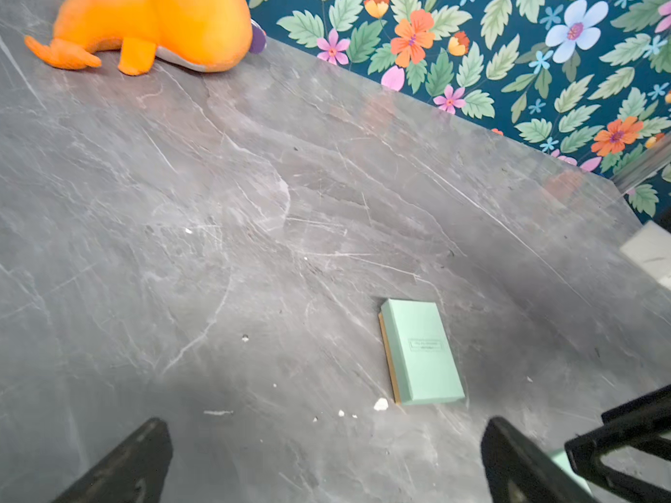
In the gripper frame, the vertical correction needed to align with the orange plush toy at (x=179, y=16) is 5.5 inches up.
Horizontally, the orange plush toy is offset from the gripper to the left.
